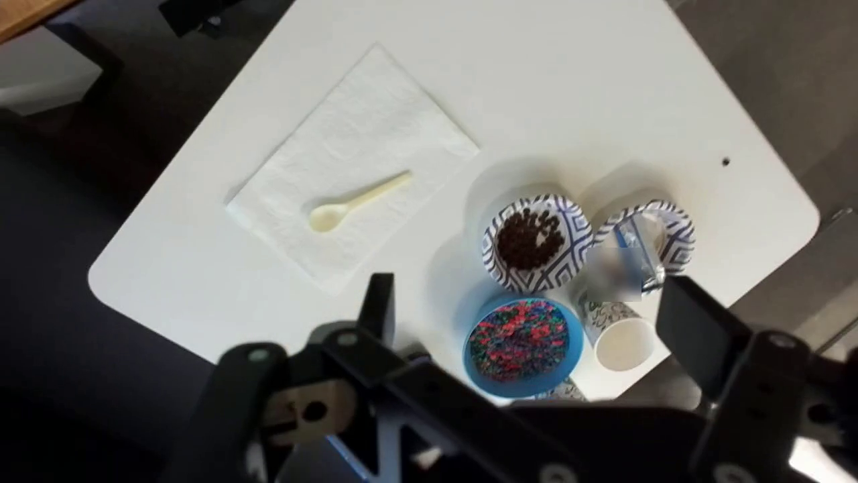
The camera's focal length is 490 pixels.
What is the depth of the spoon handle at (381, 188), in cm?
63.3
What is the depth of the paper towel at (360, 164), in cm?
63.5
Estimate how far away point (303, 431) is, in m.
0.113
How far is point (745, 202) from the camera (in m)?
0.719
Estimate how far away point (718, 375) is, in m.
0.128
